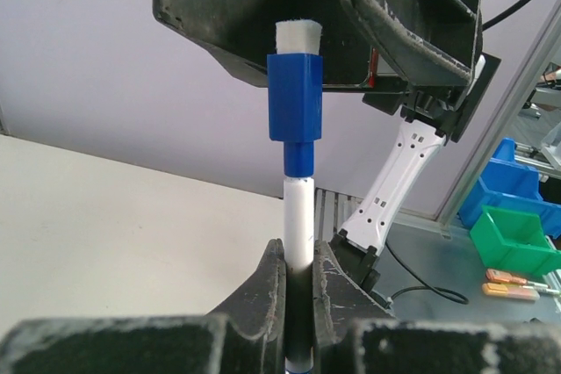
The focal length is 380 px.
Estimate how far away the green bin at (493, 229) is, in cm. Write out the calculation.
Actual size ≈ 17.4 cm
Edges: (469, 234), (552, 248)
Apparent size = √((552 − 469)² + (248 − 234)²) = 84 px
Depth = focal length × actual size ÷ apparent size = 380 × 17.4 ÷ 84 = 78.7 cm
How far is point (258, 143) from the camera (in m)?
0.812
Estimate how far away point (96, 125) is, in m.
0.812
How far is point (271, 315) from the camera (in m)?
0.077
